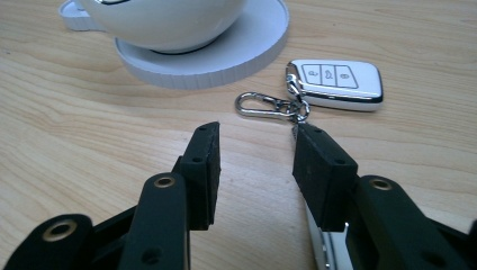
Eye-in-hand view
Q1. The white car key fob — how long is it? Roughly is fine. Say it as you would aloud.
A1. Sixty-three millimetres

